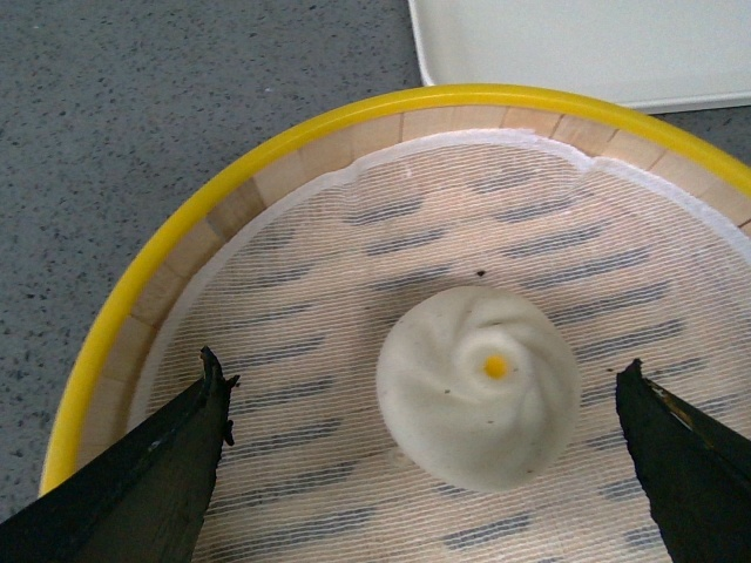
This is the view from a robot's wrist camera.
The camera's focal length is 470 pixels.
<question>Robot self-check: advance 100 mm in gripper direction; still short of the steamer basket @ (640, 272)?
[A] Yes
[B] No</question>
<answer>[B] No</answer>
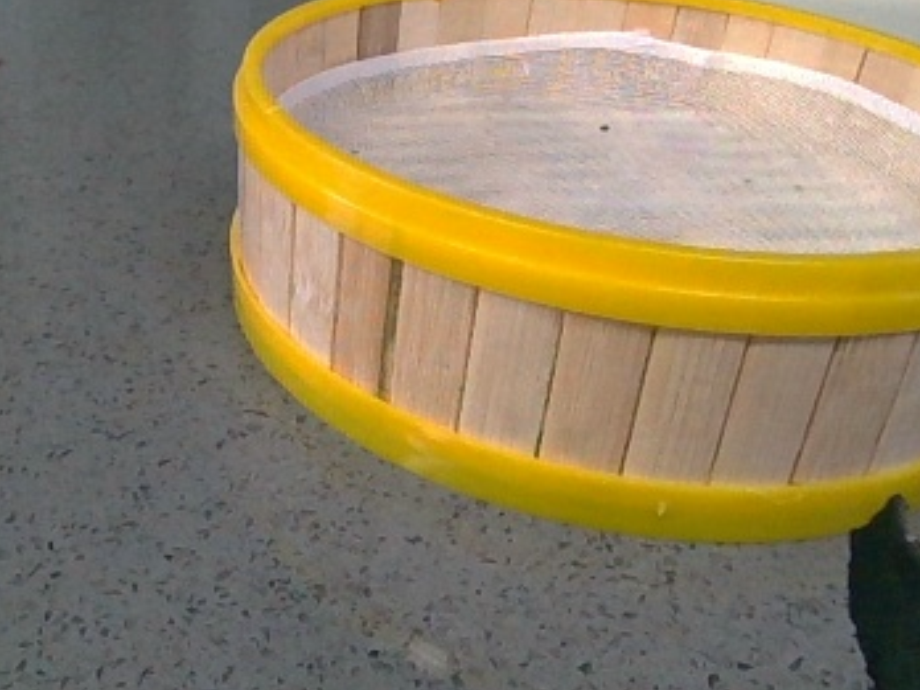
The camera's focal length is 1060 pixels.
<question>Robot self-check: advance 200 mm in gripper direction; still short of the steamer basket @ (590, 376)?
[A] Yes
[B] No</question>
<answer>[B] No</answer>
